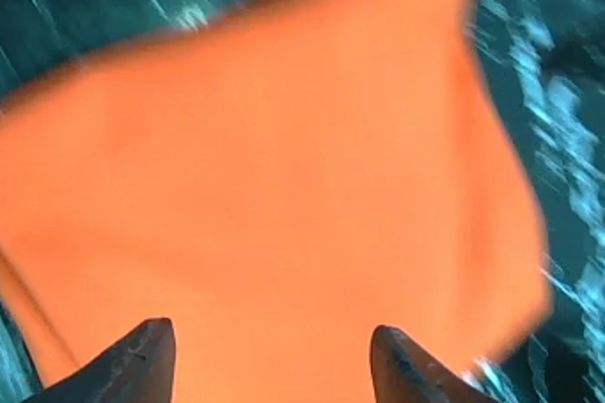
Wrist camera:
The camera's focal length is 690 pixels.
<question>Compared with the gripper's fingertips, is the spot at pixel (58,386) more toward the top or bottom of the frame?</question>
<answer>Bottom</answer>
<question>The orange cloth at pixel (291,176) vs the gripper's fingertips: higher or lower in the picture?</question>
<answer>Higher</answer>
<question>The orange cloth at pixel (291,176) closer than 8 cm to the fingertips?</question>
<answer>No</answer>
